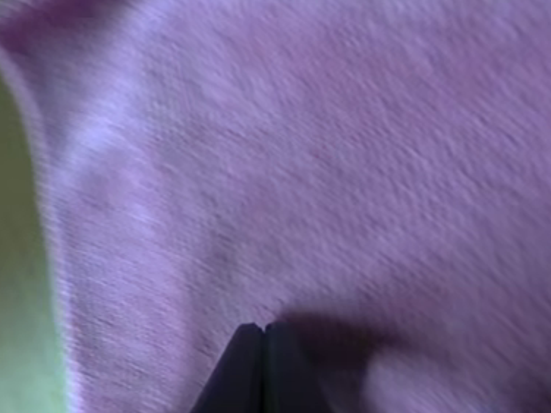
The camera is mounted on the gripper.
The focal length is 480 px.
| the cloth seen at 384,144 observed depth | 0.093 metres |
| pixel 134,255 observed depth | 0.120 metres |
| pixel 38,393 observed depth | 0.138 metres |
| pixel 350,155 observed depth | 0.096 metres |
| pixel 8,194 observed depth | 0.143 metres |
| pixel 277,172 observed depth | 0.102 metres |
